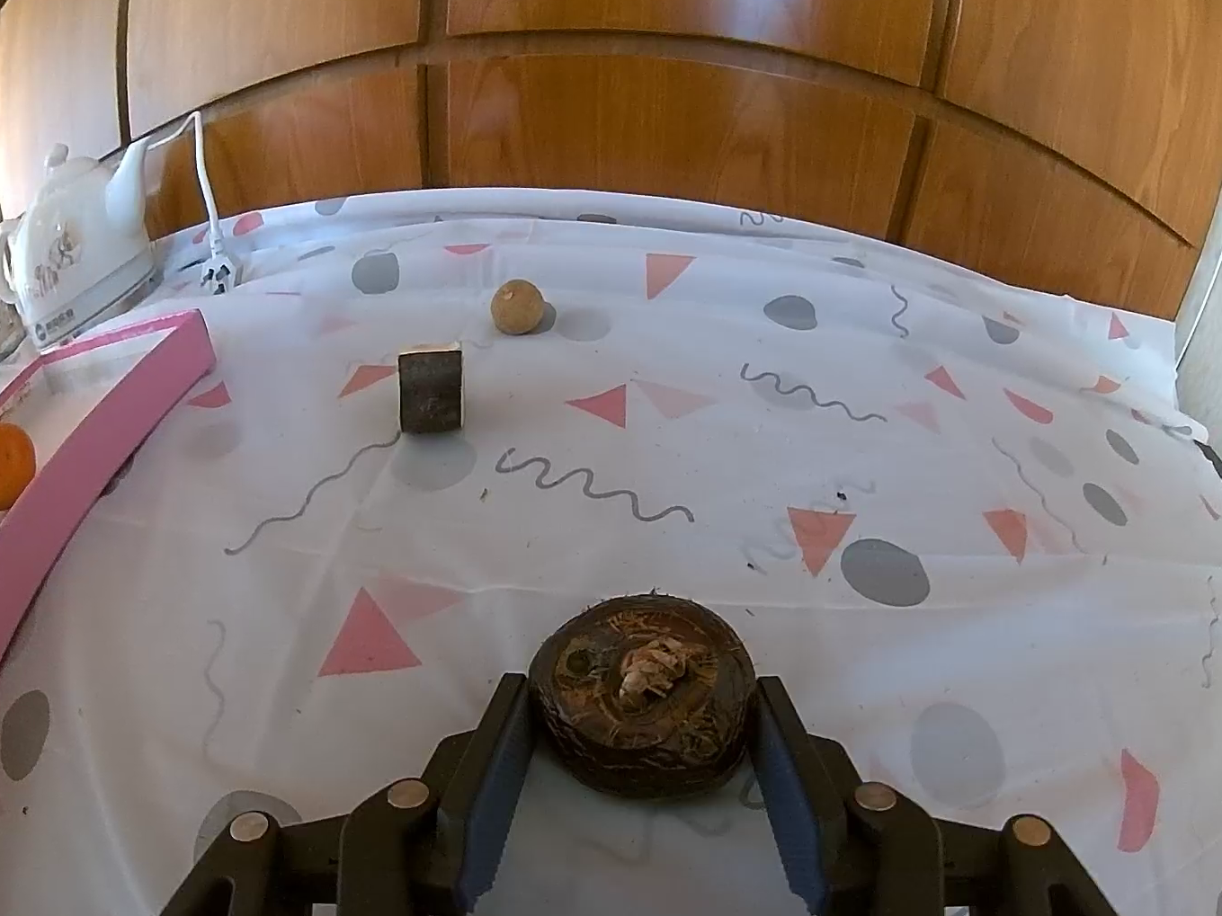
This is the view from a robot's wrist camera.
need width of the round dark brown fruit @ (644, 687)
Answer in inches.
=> 1.7 inches
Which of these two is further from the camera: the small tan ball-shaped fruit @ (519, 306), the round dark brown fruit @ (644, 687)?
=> the small tan ball-shaped fruit
